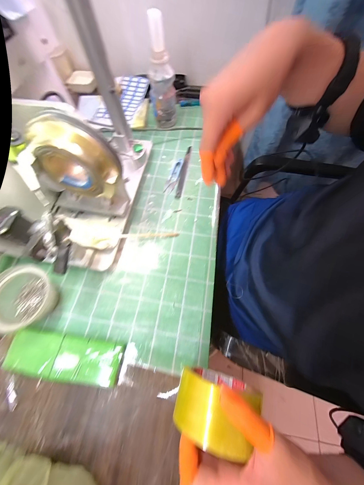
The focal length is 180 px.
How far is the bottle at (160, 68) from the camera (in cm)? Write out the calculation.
Edge pixels: (156, 8), (165, 128)
Real size ≈ 28.5 cm
Size in the image = √((165 − 156)² + (128 − 8)²) = 120 px
Distance from the camera = focal length × real size / size in the image = 180 × 28.5 / 120 = 42.8 cm
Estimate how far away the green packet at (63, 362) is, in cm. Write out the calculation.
Edge pixels: (8, 349), (121, 368)
Real size ≈ 18.2 cm
Size in the image = √((121 − 8)² + (368 − 349)²) = 115 px
Distance from the camera = focal length × real size / size in the image = 180 × 18.2 / 115 = 28.5 cm
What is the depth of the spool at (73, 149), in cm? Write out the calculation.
Edge pixels: (26, 125), (114, 190)
Real size ≈ 15.3 cm
Size in the image = √((114 − 26)² + (190 − 125)²) = 109 px
Distance from the camera = focal length × real size / size in the image = 180 × 15.3 / 109 = 25.3 cm
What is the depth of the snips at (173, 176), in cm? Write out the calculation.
Edge pixels: (181, 158), (168, 192)
Real size ≈ 8.8 cm
Size in the image = √((181 − 168)² + (192 − 158)²) = 36 px
Distance from the camera = focal length × real size / size in the image = 180 × 8.8 / 36 = 44.0 cm
